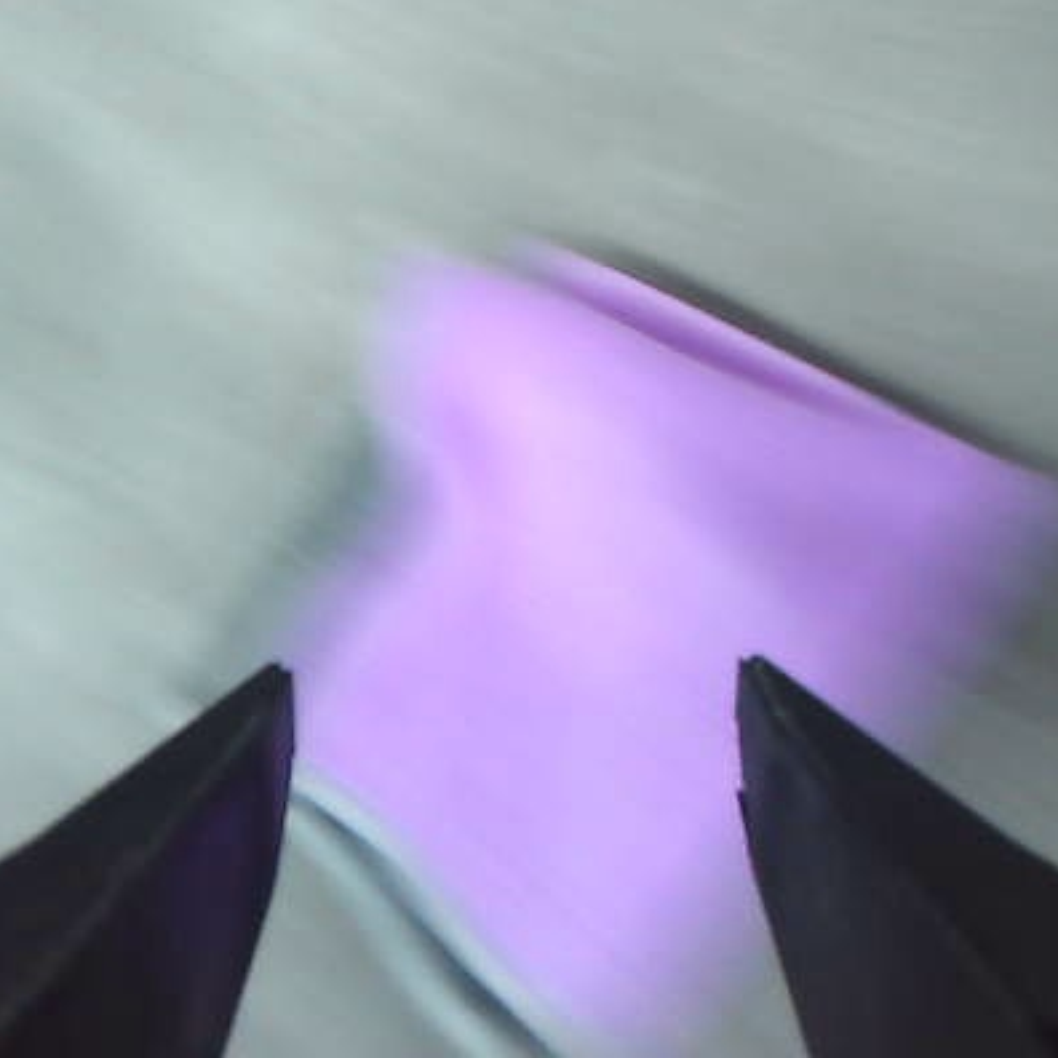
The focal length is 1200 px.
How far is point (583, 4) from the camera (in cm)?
28.2
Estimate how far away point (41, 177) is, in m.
0.369
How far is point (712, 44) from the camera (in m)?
0.262
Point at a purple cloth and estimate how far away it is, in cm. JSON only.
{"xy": [674, 581], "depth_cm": 20.3}
